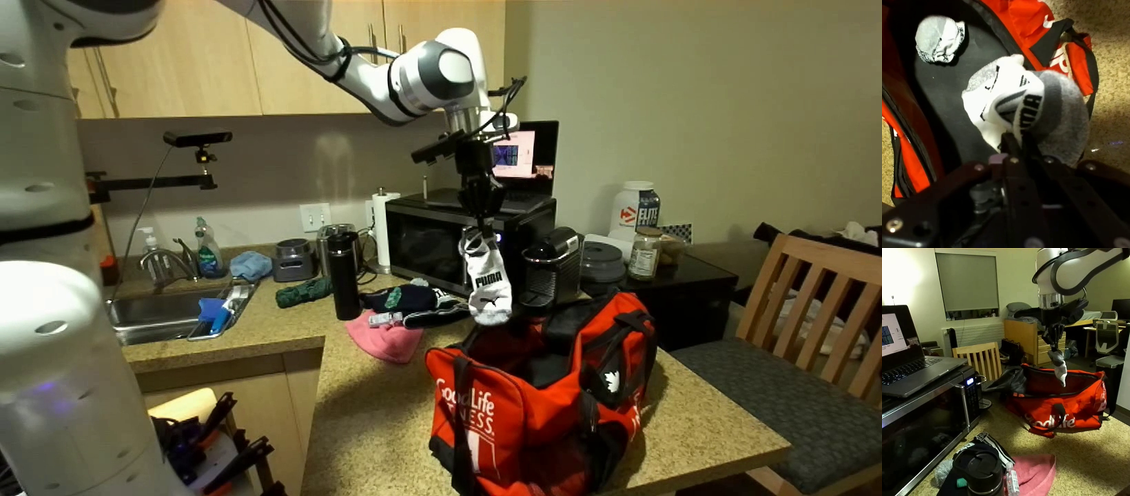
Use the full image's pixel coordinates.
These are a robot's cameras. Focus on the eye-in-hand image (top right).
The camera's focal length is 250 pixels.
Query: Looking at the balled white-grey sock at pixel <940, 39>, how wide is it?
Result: Approximately 8.6 centimeters.
